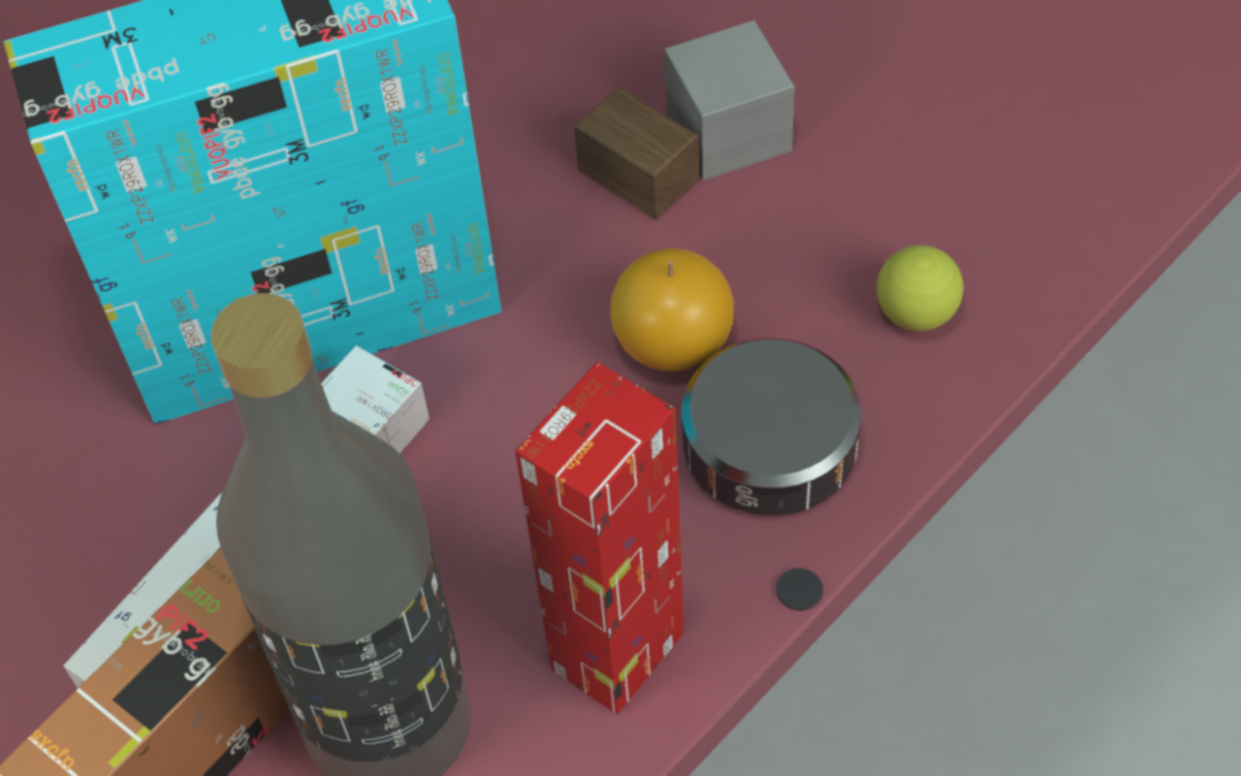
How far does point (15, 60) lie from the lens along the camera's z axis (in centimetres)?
83.4

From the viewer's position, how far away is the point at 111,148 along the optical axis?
0.827 metres

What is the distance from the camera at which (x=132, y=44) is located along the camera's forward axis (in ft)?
2.743

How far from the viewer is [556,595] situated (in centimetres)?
82.7

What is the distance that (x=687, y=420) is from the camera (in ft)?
3.063

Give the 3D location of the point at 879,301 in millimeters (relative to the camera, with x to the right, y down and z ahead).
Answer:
(129, -43, 984)

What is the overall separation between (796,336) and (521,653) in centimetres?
22.1

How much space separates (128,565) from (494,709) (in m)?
0.195

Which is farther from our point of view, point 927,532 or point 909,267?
point 927,532

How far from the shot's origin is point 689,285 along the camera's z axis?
3.119 ft

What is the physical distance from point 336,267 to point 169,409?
0.119 m

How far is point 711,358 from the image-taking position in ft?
3.129

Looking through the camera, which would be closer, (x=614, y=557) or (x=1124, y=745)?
(x=614, y=557)

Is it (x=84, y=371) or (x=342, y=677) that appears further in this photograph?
(x=84, y=371)

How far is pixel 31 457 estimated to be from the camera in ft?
3.208

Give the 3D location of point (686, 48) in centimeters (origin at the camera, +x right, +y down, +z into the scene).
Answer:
(3.5, -17.9, 104.2)

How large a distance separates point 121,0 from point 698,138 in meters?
0.368
